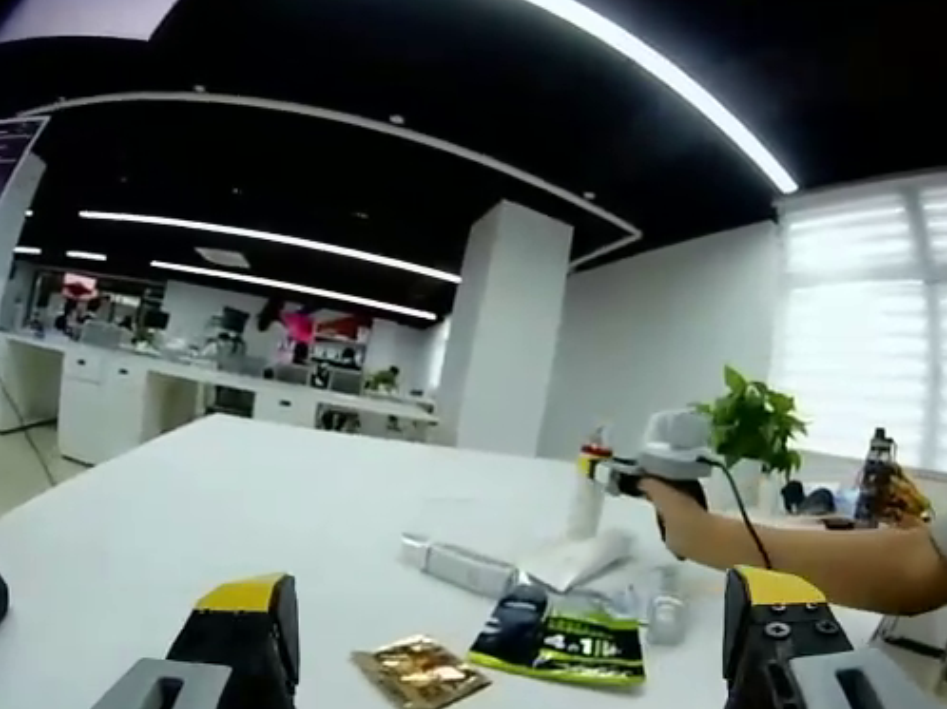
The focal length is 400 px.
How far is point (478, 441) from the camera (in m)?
3.196
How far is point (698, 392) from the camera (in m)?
2.725
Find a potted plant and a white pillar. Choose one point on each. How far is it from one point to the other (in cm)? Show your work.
Potted plant: at (755, 422), depth ≈ 93.6 cm
White pillar: at (514, 267), depth ≈ 325.8 cm
Difference in the image plane ≈ 126.8 cm
Depth difference = 325.8 - 93.6 = 232.2 cm
Distance = √(difference in the image plane² + depth difference²) = √(126.8² + 232.2²) = 264.6 cm
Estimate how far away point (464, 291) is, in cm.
351.6
